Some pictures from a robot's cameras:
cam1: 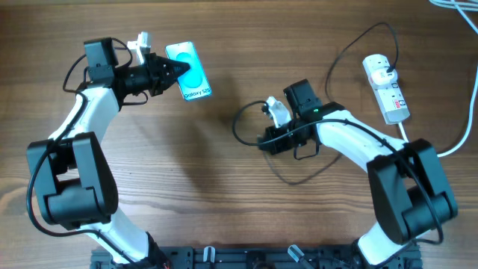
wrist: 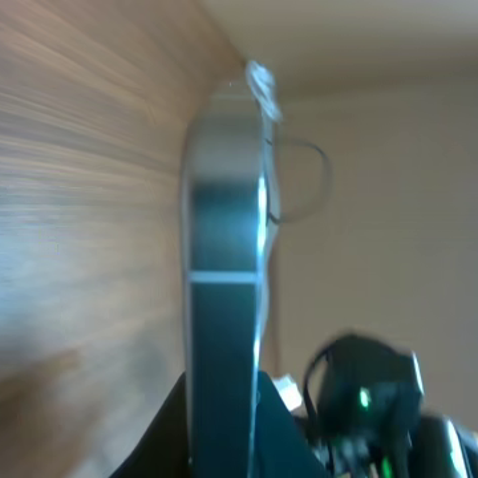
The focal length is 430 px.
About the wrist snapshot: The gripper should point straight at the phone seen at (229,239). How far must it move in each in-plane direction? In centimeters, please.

Roughly 0.1 cm right and 4.9 cm up.

